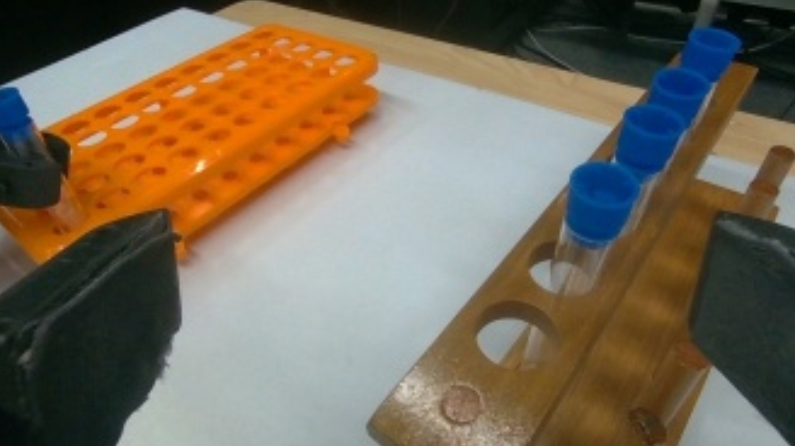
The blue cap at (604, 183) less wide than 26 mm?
yes
